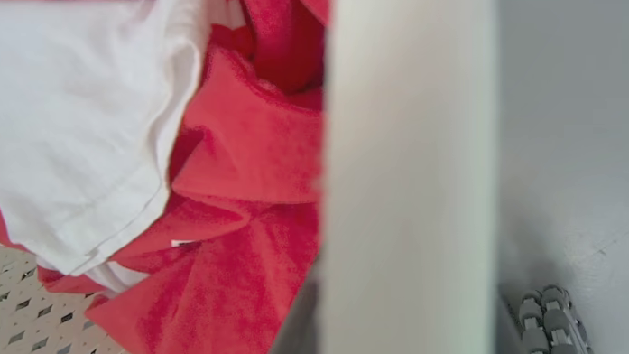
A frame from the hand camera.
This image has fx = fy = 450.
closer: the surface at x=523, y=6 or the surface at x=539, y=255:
the surface at x=523, y=6
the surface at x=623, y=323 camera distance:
16.5 inches
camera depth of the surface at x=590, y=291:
16.6 inches
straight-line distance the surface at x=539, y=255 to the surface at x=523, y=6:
9.6 inches
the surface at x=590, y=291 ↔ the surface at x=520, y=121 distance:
7.8 inches
